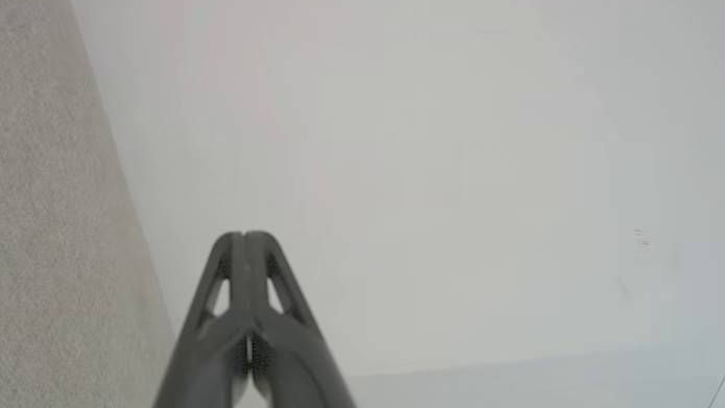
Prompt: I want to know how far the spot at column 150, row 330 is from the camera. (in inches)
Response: 16.0 in

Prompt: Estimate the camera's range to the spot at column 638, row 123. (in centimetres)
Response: 60.7 cm

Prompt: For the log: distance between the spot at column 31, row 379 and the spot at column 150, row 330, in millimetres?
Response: 184 mm

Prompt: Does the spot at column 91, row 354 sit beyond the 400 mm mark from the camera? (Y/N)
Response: N

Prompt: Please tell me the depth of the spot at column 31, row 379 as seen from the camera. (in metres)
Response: 0.225 m

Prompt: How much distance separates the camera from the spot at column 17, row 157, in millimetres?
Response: 227 mm

